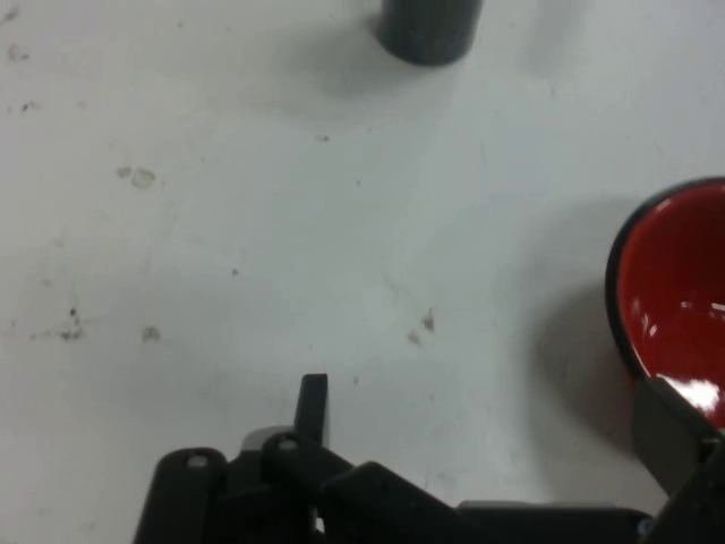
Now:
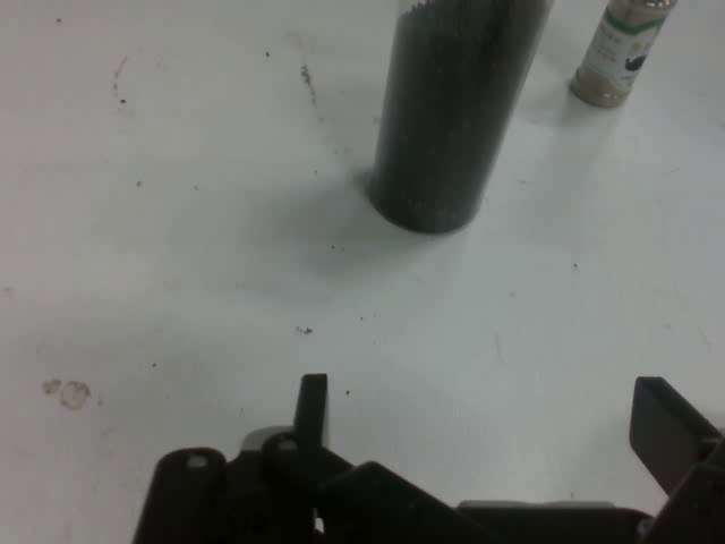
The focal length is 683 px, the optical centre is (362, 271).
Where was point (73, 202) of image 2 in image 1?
[127, 37]
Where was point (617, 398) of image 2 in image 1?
[579, 189]
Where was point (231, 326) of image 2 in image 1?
[263, 133]
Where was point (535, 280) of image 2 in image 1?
[517, 102]
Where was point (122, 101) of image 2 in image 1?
out of view
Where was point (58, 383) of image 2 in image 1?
[129, 169]
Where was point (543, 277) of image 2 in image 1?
[524, 100]
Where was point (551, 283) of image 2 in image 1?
[531, 105]
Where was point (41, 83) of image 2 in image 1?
out of view
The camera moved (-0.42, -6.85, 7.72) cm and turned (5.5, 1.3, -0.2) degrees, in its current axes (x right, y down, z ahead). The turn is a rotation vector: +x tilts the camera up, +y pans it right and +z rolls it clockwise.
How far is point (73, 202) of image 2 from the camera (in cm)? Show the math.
Match in image 1: (127, 37)
Lens distortion: small
With the camera's turn undone = (127, 37) rotated by (-5.5, -1.3, 0.2) degrees = (117, 106)
Parallax in y = 106 − 202 = -96 px
Pixels from centre = 106 − 271 = -165 px
Depth = (focal length × move down − pixels from centre × move ahead) / parallax = (683 × (-6.85) − (-165) × 7.72) / (-96) = (-4678.55 − (-1273.8)) / (-96) = -3404.75 / (-96) = 35.5 cm
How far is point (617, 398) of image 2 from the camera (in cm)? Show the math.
Match in image 1: (579, 189)
Lens distortion: small
With the camera's turn undone = (579, 189) rotated by (-5.5, -1.3, 0.2) degrees = (561, 256)
Parallax in y = 256 − 398 = -142 px
Pixels from centre = 256 − 271 = -15 px
Depth = (focal length × move down − pixels from centre × move ahead) / parallax = (683 × (-6.85) − (-15) × 7.72) / (-142) = (-4678.55 − (-115.8)) / (-142) = -4562.75 / (-142) = 32.1 cm
